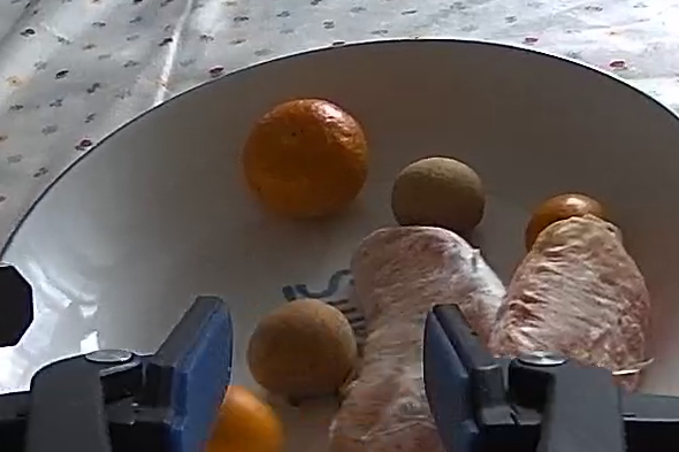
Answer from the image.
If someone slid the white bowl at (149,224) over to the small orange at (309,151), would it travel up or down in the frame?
Up

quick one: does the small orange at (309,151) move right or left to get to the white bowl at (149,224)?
Left

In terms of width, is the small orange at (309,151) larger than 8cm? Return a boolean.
False

